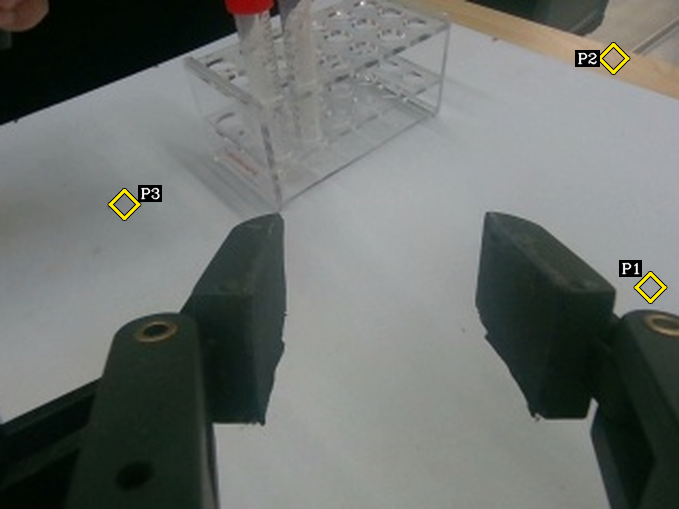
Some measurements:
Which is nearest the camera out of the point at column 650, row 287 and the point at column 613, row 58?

point at column 650, row 287

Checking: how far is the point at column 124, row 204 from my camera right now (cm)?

30.2

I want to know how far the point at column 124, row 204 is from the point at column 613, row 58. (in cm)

45.7

